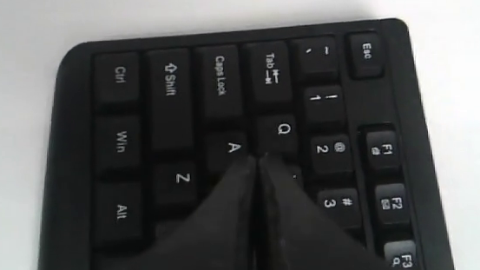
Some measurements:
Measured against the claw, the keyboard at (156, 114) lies left.
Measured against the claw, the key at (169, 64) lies left.
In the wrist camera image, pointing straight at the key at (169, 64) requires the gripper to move up.
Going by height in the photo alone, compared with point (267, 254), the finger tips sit higher.
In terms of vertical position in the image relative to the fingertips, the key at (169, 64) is further up.
